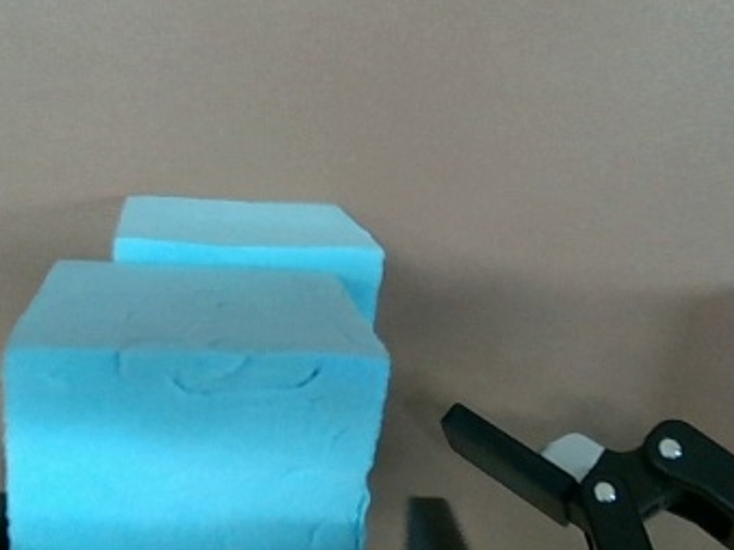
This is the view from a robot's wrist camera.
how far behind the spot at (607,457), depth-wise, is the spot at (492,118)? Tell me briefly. The gap is 5.6 centimeters.
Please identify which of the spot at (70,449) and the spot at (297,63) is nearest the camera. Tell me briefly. The spot at (70,449) is in front.
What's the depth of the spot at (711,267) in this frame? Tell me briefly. The depth is 28.2 centimeters.
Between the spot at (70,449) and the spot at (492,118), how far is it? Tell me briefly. Just about 17.1 centimeters.
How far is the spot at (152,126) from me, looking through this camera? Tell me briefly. I'd estimate 23.2 centimeters.
